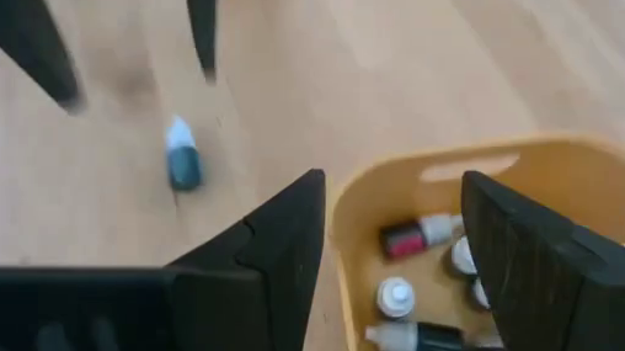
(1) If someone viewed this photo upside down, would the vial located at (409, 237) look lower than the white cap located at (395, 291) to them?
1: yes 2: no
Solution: 1
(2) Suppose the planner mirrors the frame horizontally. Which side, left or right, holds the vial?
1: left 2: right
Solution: 1
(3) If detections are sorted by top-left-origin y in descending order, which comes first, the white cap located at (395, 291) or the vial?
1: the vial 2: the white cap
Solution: 2
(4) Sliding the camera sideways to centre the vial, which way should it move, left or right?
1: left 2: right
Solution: 2
